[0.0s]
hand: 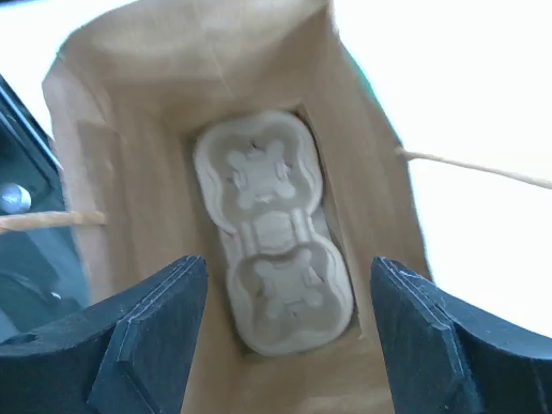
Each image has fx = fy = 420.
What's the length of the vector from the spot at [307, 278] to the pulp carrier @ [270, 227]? ~0.058 metres.
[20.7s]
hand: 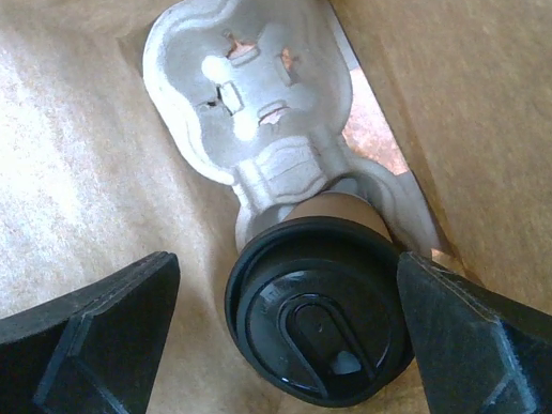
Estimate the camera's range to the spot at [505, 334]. ~0.076 metres.
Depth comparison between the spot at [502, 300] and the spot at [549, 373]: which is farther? The spot at [502, 300].
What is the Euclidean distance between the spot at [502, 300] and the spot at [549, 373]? ~0.033 metres.
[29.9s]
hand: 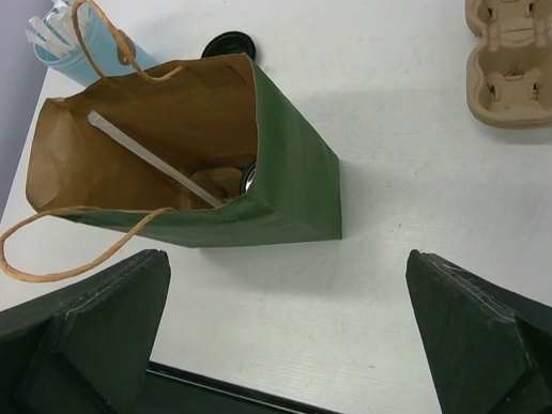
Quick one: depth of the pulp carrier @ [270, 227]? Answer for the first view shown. ~0.390 metres.
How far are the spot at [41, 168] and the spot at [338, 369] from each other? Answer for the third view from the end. ~0.343 metres.
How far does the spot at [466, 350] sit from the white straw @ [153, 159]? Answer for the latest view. ~0.435 metres.
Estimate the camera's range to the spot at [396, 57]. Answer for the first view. ~0.401 metres.
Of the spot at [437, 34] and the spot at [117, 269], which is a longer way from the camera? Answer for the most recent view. The spot at [437, 34].
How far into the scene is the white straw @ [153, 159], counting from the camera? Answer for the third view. ~0.483 metres.
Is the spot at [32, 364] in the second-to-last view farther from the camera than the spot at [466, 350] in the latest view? No.
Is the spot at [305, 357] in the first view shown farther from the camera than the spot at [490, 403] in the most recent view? Yes.
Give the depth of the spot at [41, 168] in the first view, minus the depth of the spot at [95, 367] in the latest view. 0.331 metres.
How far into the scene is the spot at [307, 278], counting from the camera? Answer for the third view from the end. ~0.390 metres.
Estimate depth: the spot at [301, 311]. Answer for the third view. ~0.529 metres.
